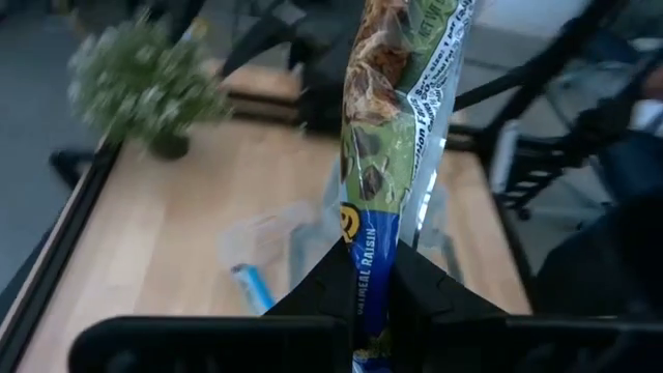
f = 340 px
1. The oatmeal raisin granola bar @ column 399, row 114 closer than 0.044 m to the lens? Return a boolean.
false
2. How far does the surface at column 23, row 127 lie from the point of view of this shot?
1.572 m
3. In this picture, how far from the camera is the surface at column 455, row 21?
0.095 m
4. hey which is further back, the surface at column 361, row 145 or the surface at column 207, row 207
the surface at column 207, row 207
